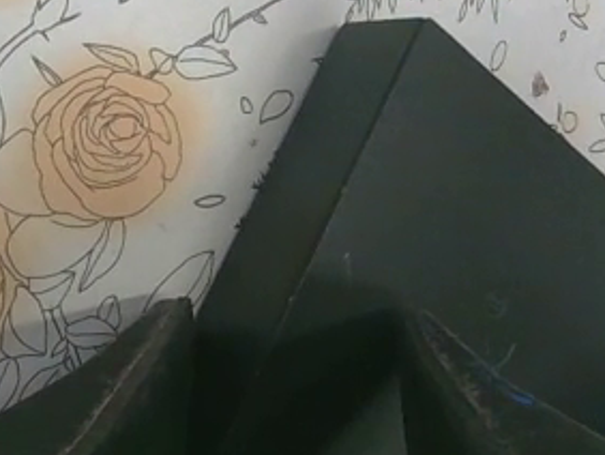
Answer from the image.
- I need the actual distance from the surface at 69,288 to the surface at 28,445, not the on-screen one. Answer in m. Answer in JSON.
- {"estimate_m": 0.061}
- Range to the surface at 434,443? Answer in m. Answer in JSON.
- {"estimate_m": 0.106}
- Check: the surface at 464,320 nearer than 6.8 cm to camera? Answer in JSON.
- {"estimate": false}
